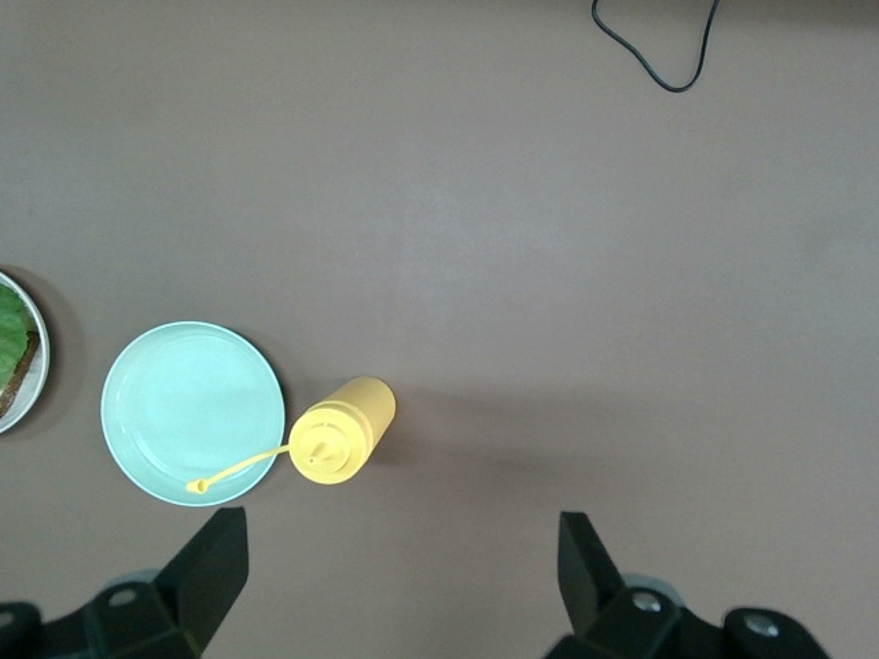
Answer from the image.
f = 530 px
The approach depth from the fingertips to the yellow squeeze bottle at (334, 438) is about 23.6 cm.
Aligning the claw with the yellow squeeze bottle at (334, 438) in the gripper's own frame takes 6.9 cm left and 4.9 cm down.
